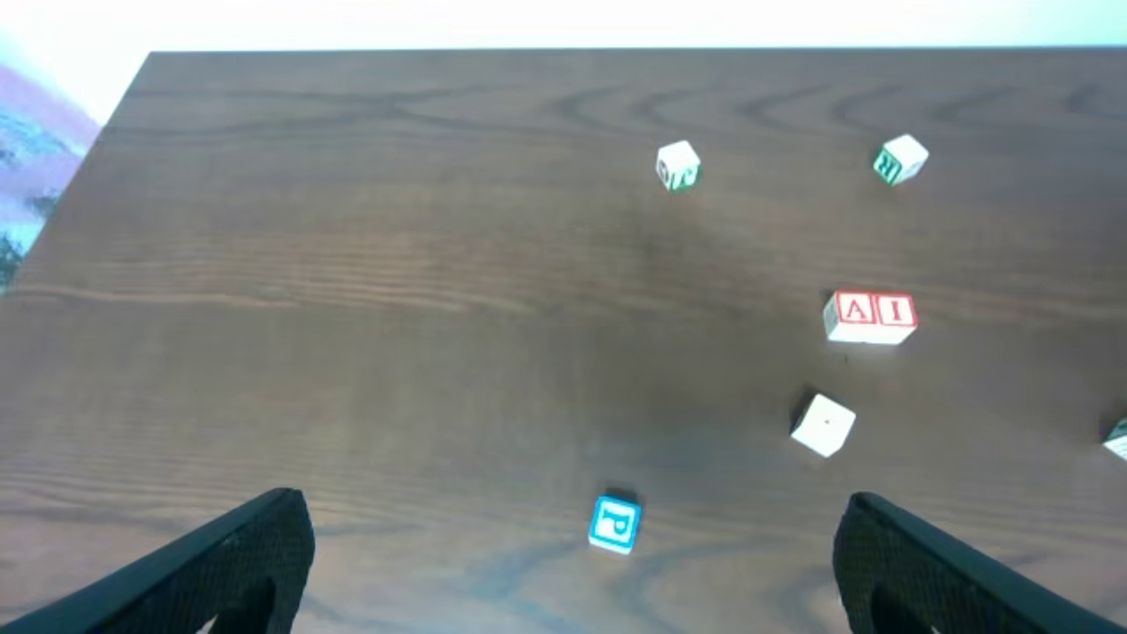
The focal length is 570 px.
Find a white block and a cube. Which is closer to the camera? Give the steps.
White block: at (867, 317), depth ≈ 44.9 cm
Cube: at (678, 161), depth ≈ 53.4 cm
Compare the depths: 44.9 < 53.4
Closer to the camera: white block
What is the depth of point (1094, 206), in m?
0.523
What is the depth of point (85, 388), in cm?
48.6
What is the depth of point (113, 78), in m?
0.758
